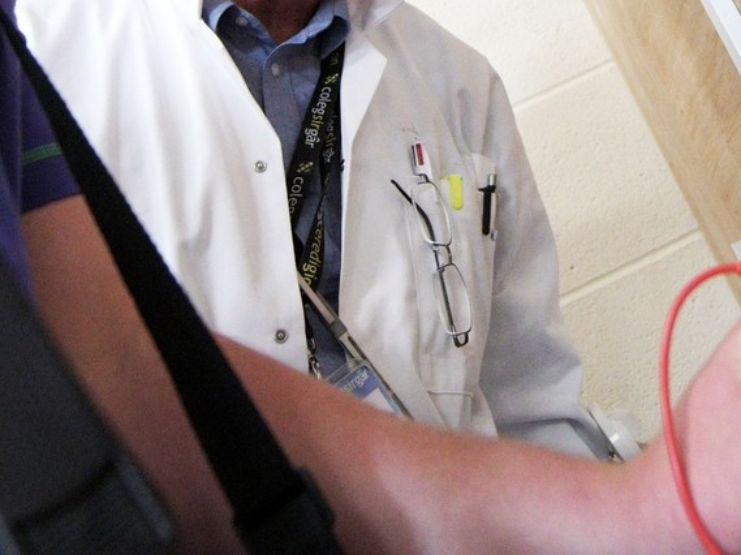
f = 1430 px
<question>I want to know how far the black lanyard at (315,172) is from the camera.
[A] 5 ft [B] 2 ft [C] 9 ft [D] 18 ft</question>
<answer>A</answer>
